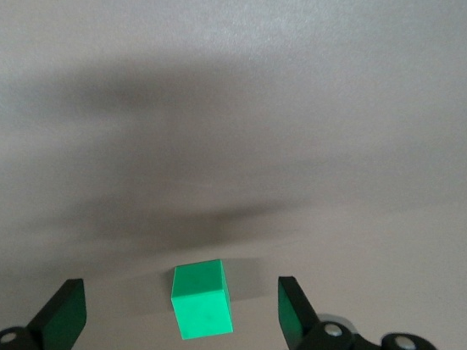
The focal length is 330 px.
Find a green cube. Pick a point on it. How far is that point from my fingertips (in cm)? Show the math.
Where the fingertips would meet: at (182, 283), depth ~ 16.4 cm
Green cube: at (200, 297), depth ~ 21.2 cm
Forward = object depth - fingertip depth = 21.2 - 16.4 = 4.8 cm
Right of the fingertips ~ 0.9 cm
Down from the fingertips ~ 2.7 cm
Straight-line distance = sqrt(forward**2 + right**2 + down**2) = sqrt(4.8**2 + 0.9**2 + 2.7**2) = 5.6 cm
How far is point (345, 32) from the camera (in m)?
0.19
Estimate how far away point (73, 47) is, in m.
0.20
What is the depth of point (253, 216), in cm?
23.0
